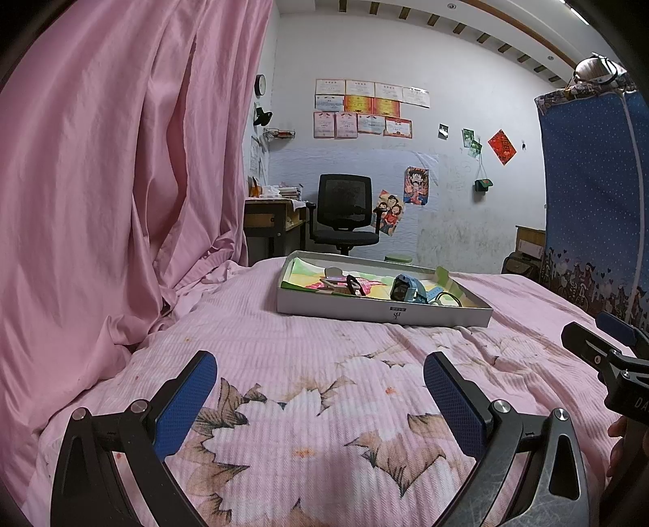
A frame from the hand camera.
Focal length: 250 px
Which of the desk at 272,215 or the light blue watch at 406,286 is the shorter distance from the camera? -> The light blue watch
Which of the black office chair at 345,211 or the shallow grey box at 381,314 is the shorter distance from the camera? -> The shallow grey box
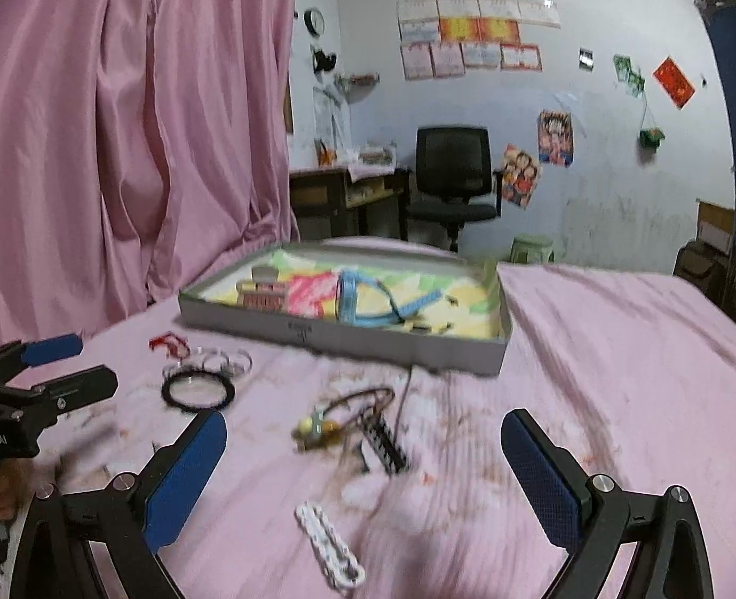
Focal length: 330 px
Which of the shallow grey tray at 336,334 or the green stool at 531,248 is the shorter distance from the camera? -> The shallow grey tray
Which of the spot at pixel 502,306 or the spot at pixel 416,120 is the shorter distance from the camera? -> The spot at pixel 502,306
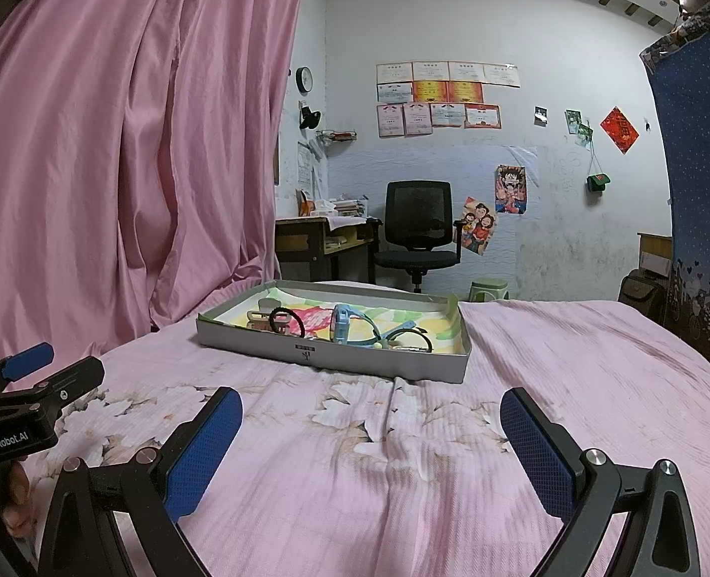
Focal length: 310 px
Which of the spot at pixel 324,71 or the light blue watch at 346,327 is the shorter distance from the camera? -> The light blue watch at 346,327
Which of the shallow grey box at 326,354 or the beige clip at 257,318 is the shorter distance from the camera? -> The shallow grey box
